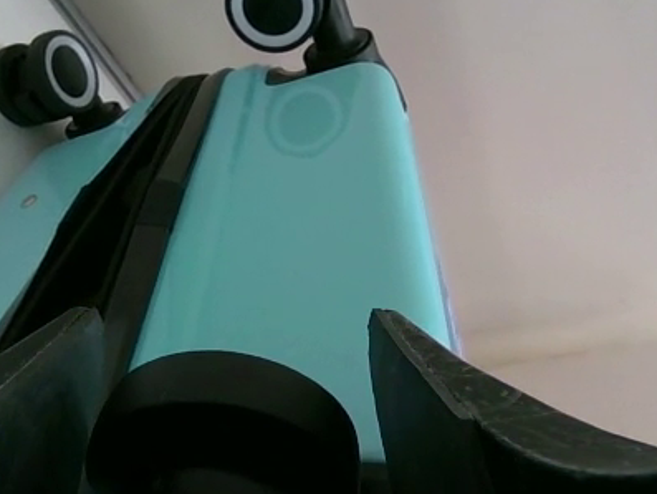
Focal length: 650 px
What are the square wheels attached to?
The wheels are round, attached to a suitcase-like object.
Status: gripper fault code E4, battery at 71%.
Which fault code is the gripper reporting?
E4
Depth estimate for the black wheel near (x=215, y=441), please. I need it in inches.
4.6 inches, roughly.
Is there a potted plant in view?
No, there is no potted plant in view.
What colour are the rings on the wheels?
Light grey
